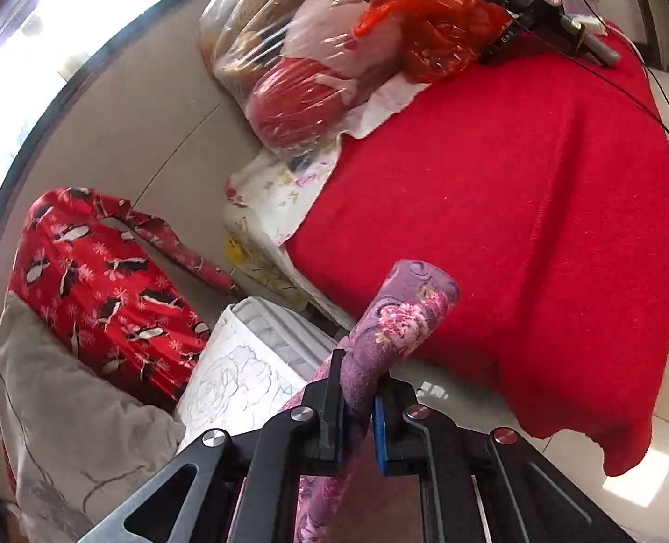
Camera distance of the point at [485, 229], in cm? 18.1
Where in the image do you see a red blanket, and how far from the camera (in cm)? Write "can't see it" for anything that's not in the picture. [513, 224], 16.7 cm
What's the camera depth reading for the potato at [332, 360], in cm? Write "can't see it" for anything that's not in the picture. can't see it
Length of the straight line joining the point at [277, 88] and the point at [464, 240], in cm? 32.3
